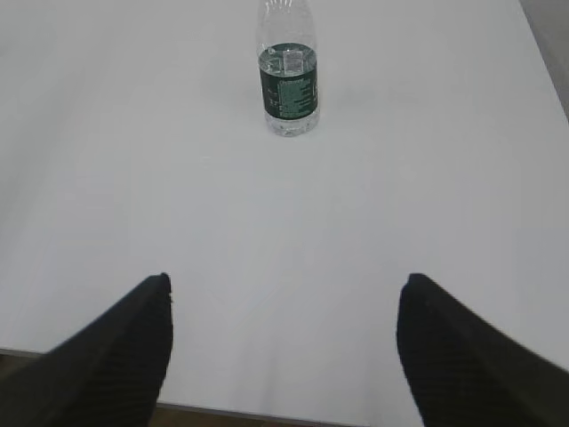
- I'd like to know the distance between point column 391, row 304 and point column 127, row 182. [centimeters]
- Somewhere around 28.7 cm.
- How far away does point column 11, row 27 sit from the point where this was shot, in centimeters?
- The camera is 66.3 cm from point column 11, row 27.
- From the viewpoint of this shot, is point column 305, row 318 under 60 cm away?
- Yep
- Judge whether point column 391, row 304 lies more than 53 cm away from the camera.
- Nope
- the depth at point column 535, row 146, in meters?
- Maybe 0.450 m.
